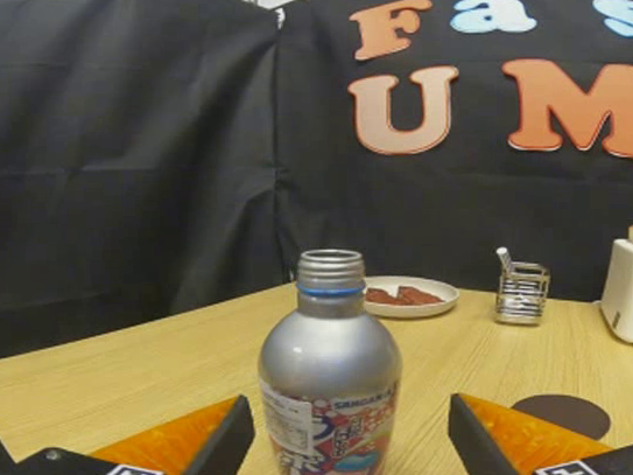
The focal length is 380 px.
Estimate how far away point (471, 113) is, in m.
0.891
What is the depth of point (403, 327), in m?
0.586
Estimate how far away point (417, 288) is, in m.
0.786
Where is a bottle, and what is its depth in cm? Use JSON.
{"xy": [331, 356], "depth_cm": 16.3}
